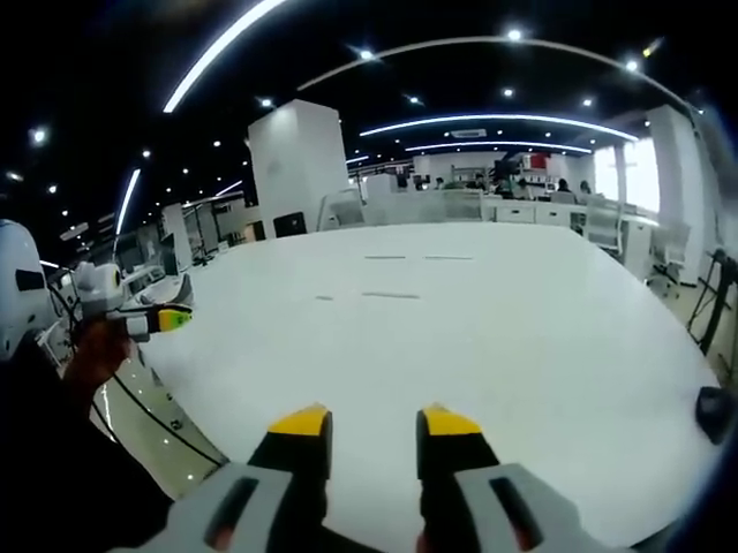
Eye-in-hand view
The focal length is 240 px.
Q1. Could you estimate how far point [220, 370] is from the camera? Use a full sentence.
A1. Point [220, 370] appears at a camera distance of 0.27 m.

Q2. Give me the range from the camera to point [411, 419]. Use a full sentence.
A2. Looking through the camera, point [411, 419] is about 0.18 m away.

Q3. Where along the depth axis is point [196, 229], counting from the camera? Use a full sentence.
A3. From where the picture was taken, point [196, 229] is about 5.23 m away.

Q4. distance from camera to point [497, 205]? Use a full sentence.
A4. Point [497, 205] lies at roughly 2.11 m from the camera.

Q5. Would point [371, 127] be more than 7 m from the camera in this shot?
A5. no

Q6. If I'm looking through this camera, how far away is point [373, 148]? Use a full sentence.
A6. Point [373, 148] appears at a camera distance of 5.43 m.

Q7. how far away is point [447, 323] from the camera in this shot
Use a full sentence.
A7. Point [447, 323] lies at roughly 0.31 m from the camera.

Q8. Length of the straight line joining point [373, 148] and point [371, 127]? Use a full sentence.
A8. Measured in 3D, the distance from point [373, 148] to point [371, 127] is 1.11 m.

